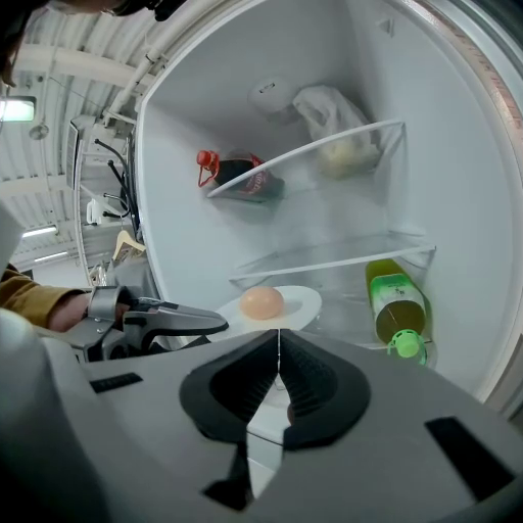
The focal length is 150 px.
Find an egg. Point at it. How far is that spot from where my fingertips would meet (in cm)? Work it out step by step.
Where the fingertips would meet: pixel (270, 331), depth ≈ 10.7 cm
Egg: pixel (262, 302), depth ≈ 17.2 cm
Ahead = object depth - fingertip depth = 17.2 - 10.7 = 6.5 cm
Right of the fingertips ≈ -1.4 cm
Down from the fingertips ≈ -0.3 cm
Straight-line distance = √(ahead² + right² + down²) = √(6.5² + (-1.4)² + (-0.3)²) = 6.7 cm
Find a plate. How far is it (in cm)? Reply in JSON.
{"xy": [295, 319], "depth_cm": 15.7}
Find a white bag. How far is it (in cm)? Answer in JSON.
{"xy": [352, 151], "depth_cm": 28.7}
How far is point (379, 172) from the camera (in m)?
0.354
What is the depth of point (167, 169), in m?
0.236
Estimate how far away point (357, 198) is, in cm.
45.1
